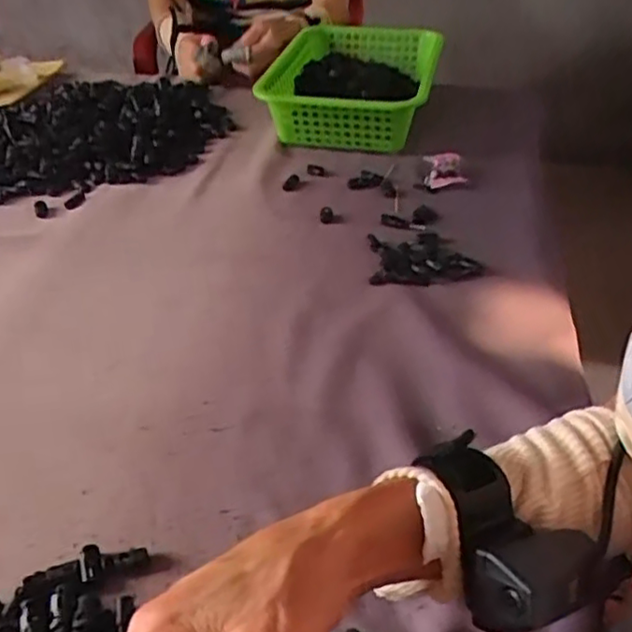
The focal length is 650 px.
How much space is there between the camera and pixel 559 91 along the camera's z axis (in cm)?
143.0

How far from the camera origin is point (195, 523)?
43.5 centimetres

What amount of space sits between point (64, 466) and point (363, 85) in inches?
26.06

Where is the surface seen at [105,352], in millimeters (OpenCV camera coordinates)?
(-184, 32, 568)

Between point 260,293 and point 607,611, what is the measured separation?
405 millimetres

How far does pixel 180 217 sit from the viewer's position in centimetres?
74.4

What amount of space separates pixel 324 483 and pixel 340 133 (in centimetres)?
52.8

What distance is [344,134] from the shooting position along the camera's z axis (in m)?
0.846

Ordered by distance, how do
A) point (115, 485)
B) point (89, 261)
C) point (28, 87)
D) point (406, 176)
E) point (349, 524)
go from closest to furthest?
point (349, 524) → point (115, 485) → point (89, 261) → point (406, 176) → point (28, 87)

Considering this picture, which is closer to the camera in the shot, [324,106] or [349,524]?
[349,524]

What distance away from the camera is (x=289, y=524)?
10.46 inches

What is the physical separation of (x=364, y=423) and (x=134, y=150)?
0.506m

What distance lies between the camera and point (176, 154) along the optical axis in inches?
34.10

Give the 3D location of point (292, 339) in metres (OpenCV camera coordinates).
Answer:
(-0.021, 0.021, 0.575)

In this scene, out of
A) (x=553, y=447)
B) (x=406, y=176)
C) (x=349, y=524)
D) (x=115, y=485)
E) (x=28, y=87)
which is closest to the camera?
(x=349, y=524)

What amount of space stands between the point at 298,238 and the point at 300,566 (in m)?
0.500

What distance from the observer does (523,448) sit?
1.115ft

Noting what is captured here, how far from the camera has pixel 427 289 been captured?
614 millimetres

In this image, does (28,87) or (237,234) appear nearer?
(237,234)

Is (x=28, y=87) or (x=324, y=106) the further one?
(x=28, y=87)

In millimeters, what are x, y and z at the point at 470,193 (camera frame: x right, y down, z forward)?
(179, -142, 746)

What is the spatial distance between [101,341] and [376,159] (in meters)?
0.428

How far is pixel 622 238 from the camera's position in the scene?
1.553m
